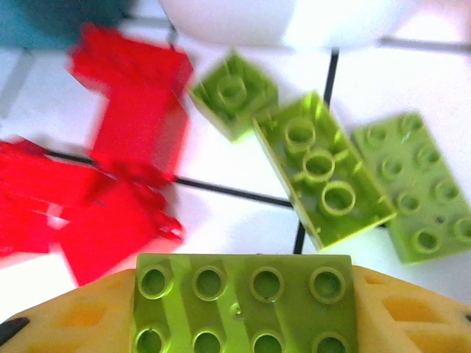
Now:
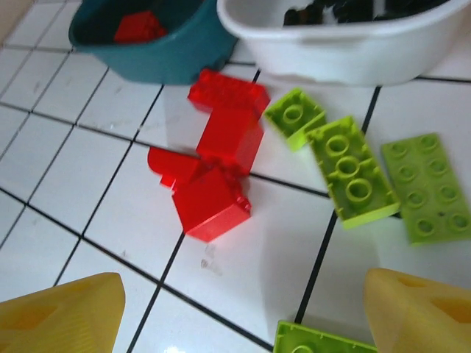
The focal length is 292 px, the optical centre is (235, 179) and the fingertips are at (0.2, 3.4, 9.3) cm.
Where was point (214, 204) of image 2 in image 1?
[127, 240]
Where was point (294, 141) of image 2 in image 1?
[237, 130]
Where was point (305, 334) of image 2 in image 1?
out of view
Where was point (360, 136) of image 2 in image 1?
[330, 120]
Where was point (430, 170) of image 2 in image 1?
[419, 162]
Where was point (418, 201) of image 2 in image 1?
[409, 204]
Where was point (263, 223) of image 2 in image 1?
[204, 252]
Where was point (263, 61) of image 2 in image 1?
[178, 15]
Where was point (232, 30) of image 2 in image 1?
out of view
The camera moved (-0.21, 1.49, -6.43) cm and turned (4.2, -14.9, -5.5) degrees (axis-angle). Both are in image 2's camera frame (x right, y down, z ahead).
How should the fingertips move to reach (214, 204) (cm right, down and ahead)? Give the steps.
Same point in image 1: (127, 240)
Lens distortion: small
Without the rotation = (127, 240) rotated by (-4.2, 14.9, 5.5) degrees = (200, 252)
Shift in y = 252 − 204 = 48 px
Pixels from centre = 252 − 179 = 73 px
Depth = (focal length × move down − pixels from centre × move ahead) ÷ shift = (292 × 1.49 − 73 × (-6.43)) ÷ 48 = (435.08 − (-469.39)) ÷ 48 = 904.47 ÷ 48 = 18.8 cm
Right of the camera = (x − centre x) × depth ÷ focal length = (214 − 235) × 18.8 ÷ 292 = -1.4 cm
Down from the camera = (y − centre y) × depth ÷ focal length = (204 − 179) × 18.8 ÷ 292 = 1.6 cm
From the fingertips = (right, down, depth) − fingertips = (-1.4, 1.6, 18.8) − (0.2, 3.4, 9.3) = (-1.6, -1.8, 9.5) cm
Between the fingers? no
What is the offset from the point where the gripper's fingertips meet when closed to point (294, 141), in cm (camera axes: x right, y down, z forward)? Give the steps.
Same point in image 1: (237, 130)
Lens distortion: small
Without the rotation = (237, 130) rotated by (-4.2, 14.9, 5.5) degrees = (318, 155)
Shift in x = 318 − 294 = 24 px
Pixels from centre = 318 − 235 = 83 px
Depth = (focal length × move right − pixels from centre × move ahead) ÷ shift = (292 × (-0.21) − 83 × (-6.43)) ÷ 24 = (-61.32 − (-533.69)) ÷ 24 = 472.37 ÷ 24 = 19.7 cm
Right of the camera = (x − centre x) × depth ÷ focal length = (294 − 235) × 19.7 ÷ 292 = 4.0 cm
Down from the camera = (y − centre y) × depth ÷ focal length = (141 − 179) × 19.7 ÷ 292 = -2.6 cm
From the fingertips = (right, down, depth) − fingertips = (4.0, -2.6, 19.7) − (0.2, 3.4, 9.3) = (3.8, -6.0, 10.4) cm
Between the fingers? no
